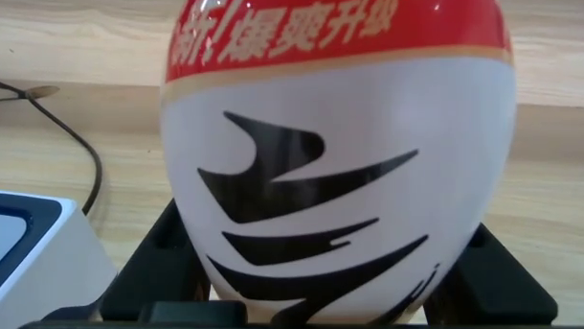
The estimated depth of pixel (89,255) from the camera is 17.0 cm.
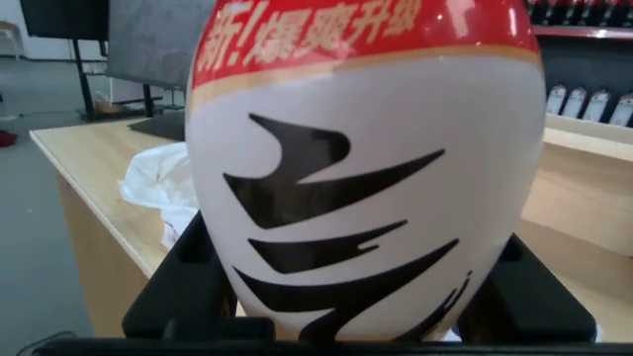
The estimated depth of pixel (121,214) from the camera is 47.2 cm.
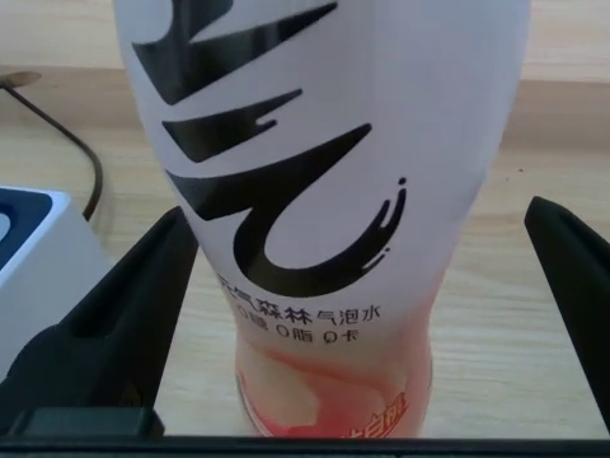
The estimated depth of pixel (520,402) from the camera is 17.1 cm.
